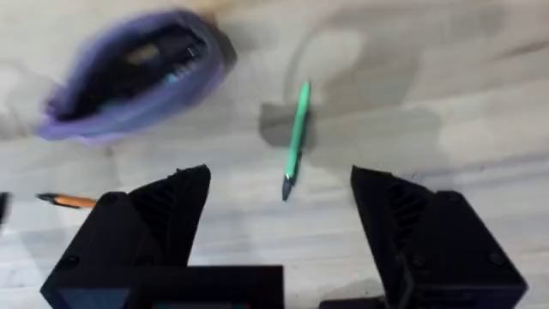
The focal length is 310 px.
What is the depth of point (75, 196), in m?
0.437
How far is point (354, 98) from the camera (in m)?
0.344
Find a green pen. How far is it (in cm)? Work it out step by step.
Location: (296, 136)
Opposite edges: (286, 201), (308, 82)
Span in the image = sqrt((308 - 286)^2 + (201 - 82)^2) = 121 px
Physical span: about 14.5 cm
Distance = focal length * physical span / span in the image = 310 * 14.5 / 121 = 37.1 cm
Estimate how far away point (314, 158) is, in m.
0.367
